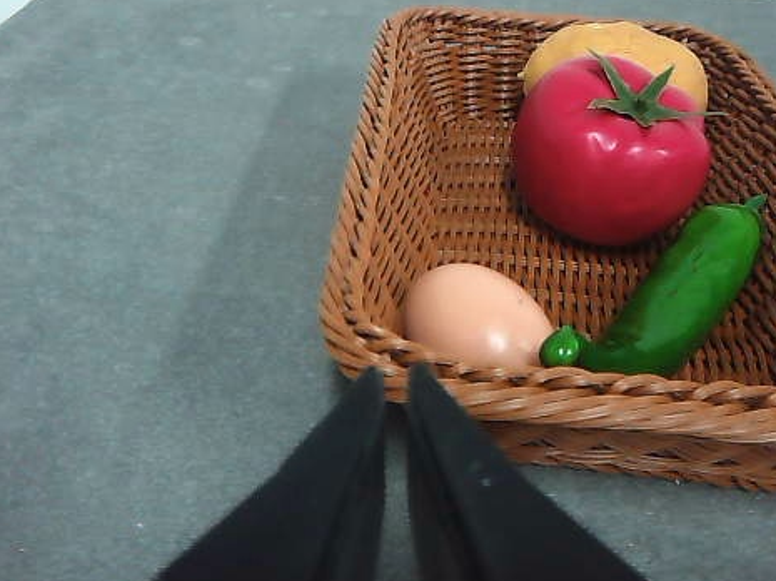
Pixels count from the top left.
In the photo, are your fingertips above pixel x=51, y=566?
Yes.

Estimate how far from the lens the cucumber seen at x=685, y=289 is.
The cucumber seen at x=685, y=289 lies at roughly 0.274 m from the camera.

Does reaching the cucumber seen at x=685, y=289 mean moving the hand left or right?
Compared with the jaws, the cucumber seen at x=685, y=289 is off to the right.

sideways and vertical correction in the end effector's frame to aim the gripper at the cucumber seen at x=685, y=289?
The alignment correction needed for the cucumber seen at x=685, y=289 in the gripper frame is 0.103 m to the right and 0.053 m down.

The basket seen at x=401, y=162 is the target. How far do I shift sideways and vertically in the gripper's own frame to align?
In the end effector's frame, pointing the fingers straight at the basket seen at x=401, y=162 calls for a shift of 0.001 m to the right and 0.024 m down.

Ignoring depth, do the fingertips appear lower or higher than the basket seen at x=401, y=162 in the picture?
The fingertips are lower in the picture.

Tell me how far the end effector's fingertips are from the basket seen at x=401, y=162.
Straight-line range from the fingertips to the basket seen at x=401, y=162: 0.204 m.

